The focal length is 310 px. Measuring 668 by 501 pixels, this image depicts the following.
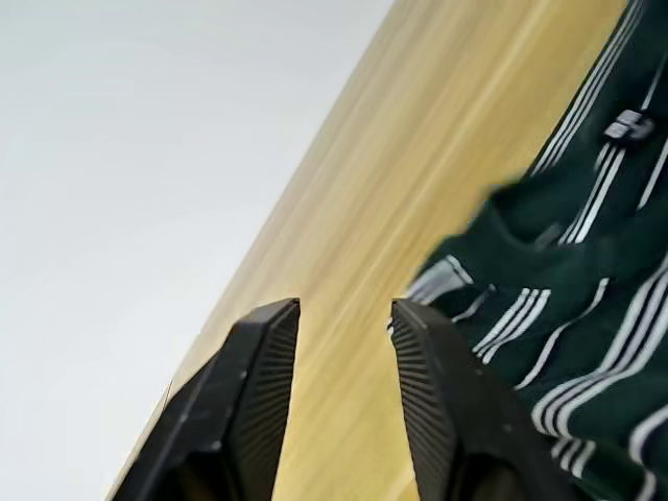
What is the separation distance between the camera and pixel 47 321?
1.662 feet

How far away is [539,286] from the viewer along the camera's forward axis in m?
0.17

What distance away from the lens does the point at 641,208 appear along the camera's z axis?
14.4cm

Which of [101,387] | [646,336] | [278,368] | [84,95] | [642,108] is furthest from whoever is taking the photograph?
[101,387]

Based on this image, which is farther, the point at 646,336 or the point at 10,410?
the point at 10,410

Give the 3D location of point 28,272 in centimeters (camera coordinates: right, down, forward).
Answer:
(-46.6, 0.3, 47.5)

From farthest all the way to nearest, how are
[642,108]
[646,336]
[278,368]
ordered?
[642,108] → [646,336] → [278,368]

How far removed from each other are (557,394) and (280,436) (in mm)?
124

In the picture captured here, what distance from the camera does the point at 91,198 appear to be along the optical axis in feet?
1.52

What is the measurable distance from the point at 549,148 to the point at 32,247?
0.64 meters

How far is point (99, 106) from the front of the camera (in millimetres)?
429

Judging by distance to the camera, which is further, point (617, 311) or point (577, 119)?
point (577, 119)

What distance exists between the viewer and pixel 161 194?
1.605 ft

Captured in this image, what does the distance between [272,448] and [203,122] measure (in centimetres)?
50.8

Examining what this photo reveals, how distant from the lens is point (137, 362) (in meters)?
0.55

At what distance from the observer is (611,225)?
151 millimetres

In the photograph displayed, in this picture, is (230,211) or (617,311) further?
(230,211)

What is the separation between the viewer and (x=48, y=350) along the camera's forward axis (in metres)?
0.52

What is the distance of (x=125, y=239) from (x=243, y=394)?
0.54m

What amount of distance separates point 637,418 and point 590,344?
34mm

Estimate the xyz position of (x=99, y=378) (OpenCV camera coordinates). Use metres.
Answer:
(-0.409, 0.186, 0.546)

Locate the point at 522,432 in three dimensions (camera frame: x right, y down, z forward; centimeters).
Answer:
(3.0, 2.6, 5.1)
